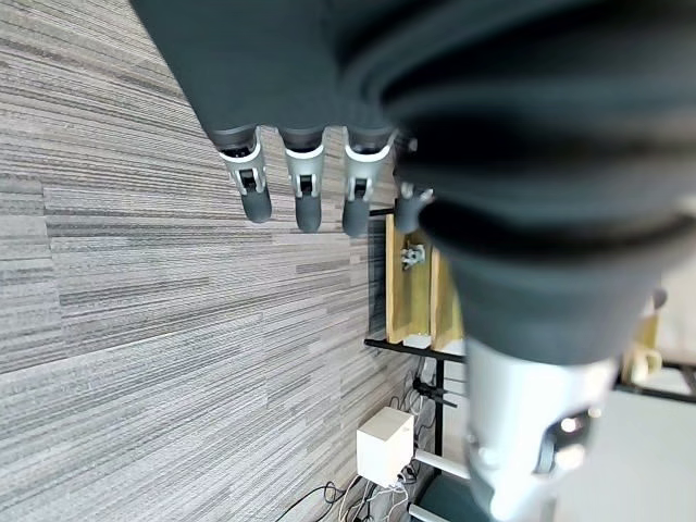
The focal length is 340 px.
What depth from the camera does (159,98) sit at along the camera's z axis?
0.609 m

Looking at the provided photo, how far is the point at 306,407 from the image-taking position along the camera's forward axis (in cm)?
101.9

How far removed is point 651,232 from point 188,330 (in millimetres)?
770

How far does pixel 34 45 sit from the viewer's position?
46.3 centimetres

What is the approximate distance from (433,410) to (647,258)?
2019 mm

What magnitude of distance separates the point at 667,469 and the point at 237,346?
6.410 ft

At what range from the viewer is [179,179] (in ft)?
2.155

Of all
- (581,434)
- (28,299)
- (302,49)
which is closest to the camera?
(302,49)

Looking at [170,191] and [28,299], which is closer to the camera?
[28,299]

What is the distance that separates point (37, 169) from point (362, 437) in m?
1.189

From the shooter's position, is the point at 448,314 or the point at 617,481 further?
the point at 617,481

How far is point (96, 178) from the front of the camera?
0.544 metres

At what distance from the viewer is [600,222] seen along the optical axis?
0.054 metres

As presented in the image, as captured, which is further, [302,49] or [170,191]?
[170,191]

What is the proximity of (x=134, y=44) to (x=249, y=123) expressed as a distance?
0.706 meters

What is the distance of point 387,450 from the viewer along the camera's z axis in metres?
1.264

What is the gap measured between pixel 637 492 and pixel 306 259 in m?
1.921

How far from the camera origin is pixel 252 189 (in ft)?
0.467

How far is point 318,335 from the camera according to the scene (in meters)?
1.038

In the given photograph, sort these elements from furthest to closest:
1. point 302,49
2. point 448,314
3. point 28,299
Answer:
point 448,314
point 28,299
point 302,49

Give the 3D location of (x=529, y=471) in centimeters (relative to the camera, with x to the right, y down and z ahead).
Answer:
(5.7, 6.3, 11.3)

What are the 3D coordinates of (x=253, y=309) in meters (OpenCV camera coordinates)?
(-0.255, 0.067, 0.840)

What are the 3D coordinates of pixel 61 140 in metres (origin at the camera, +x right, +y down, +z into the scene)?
(-0.442, -0.213, 0.503)
